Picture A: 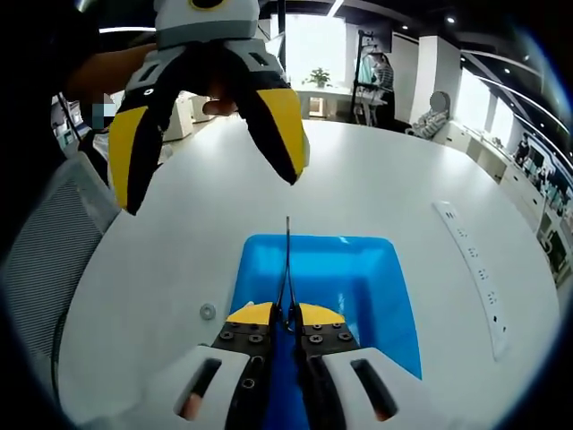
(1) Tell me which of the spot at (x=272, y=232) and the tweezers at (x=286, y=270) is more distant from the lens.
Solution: the spot at (x=272, y=232)
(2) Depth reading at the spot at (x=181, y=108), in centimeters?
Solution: 245 centimetres
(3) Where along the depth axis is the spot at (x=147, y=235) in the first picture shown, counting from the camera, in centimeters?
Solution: 21 centimetres
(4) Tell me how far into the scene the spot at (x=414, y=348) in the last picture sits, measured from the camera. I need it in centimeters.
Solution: 8 centimetres
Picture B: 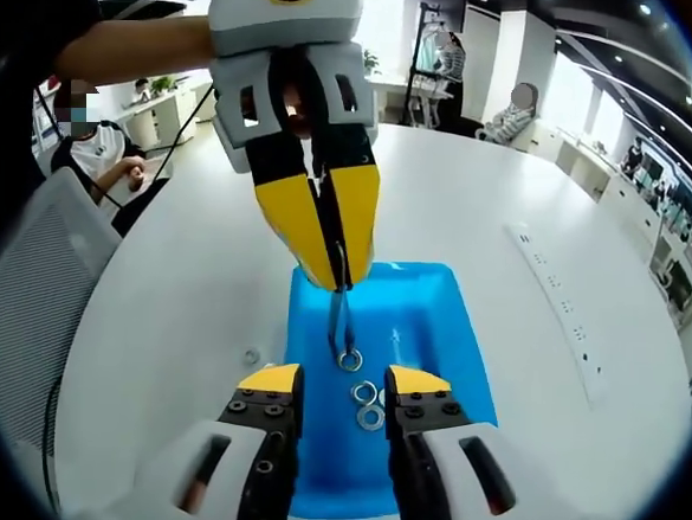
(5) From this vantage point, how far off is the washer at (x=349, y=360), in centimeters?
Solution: 18 centimetres
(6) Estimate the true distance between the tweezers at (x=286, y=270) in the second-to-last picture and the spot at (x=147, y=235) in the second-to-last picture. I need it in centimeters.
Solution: 20 centimetres
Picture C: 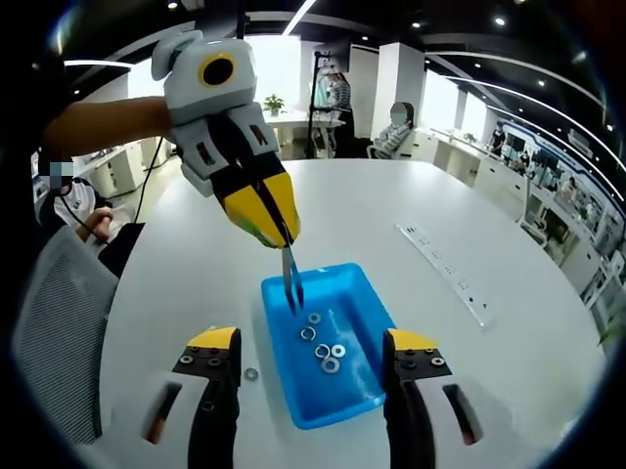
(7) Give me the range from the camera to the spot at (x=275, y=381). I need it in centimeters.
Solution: 18 centimetres
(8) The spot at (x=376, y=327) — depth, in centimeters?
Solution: 21 centimetres
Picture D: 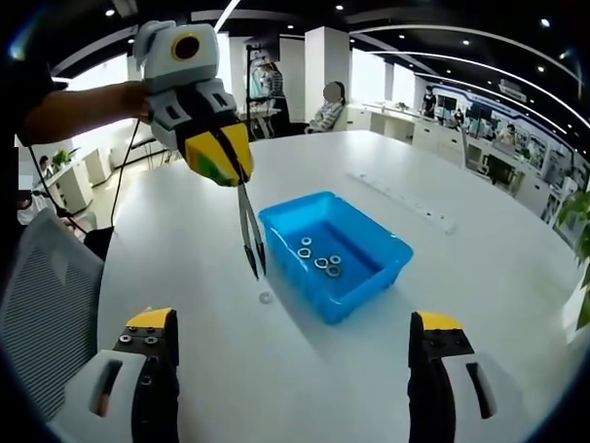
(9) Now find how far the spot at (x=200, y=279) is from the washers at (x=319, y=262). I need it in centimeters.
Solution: 16 centimetres
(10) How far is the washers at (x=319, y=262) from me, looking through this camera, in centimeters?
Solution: 26 centimetres
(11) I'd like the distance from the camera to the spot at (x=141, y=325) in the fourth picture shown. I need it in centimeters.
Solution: 7 centimetres
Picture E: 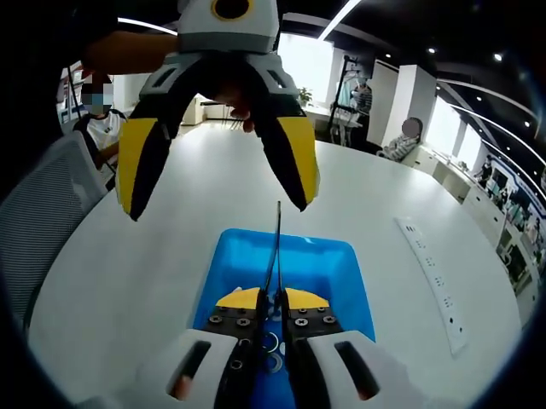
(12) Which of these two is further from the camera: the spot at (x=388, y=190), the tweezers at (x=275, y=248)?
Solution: the spot at (x=388, y=190)
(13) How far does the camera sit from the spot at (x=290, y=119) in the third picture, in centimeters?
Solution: 201 centimetres
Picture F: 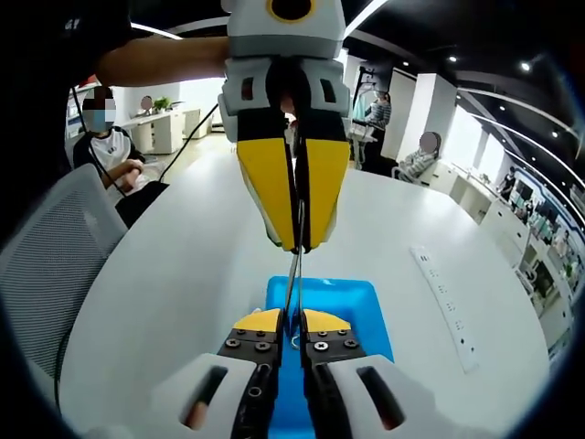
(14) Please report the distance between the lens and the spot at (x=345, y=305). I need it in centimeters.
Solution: 22 centimetres
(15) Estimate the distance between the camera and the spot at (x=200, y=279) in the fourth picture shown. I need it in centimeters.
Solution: 24 centimetres
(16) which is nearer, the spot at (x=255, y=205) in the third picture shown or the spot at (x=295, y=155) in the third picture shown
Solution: the spot at (x=255, y=205) in the third picture shown
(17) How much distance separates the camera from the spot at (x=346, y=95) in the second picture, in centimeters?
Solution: 10 centimetres
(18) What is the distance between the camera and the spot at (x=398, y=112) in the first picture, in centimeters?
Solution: 306 centimetres
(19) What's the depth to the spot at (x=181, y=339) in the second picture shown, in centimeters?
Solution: 18 centimetres
